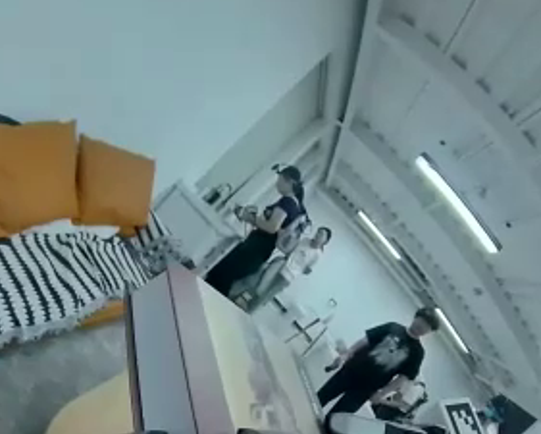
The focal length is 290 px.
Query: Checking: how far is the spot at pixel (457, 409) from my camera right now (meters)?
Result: 0.270
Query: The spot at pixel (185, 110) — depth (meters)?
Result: 1.737
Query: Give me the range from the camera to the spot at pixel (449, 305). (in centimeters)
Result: 557.4
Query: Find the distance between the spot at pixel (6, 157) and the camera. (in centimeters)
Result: 68.9
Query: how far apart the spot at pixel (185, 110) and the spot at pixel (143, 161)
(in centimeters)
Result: 41.9
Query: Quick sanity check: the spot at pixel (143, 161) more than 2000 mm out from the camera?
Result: No
